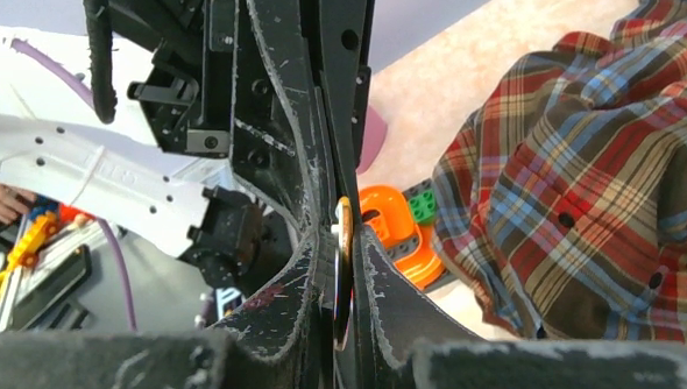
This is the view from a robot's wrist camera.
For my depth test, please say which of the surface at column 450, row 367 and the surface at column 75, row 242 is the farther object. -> the surface at column 75, row 242
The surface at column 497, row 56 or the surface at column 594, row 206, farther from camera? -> the surface at column 497, row 56
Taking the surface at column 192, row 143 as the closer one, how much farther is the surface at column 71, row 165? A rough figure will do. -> 0.23 metres
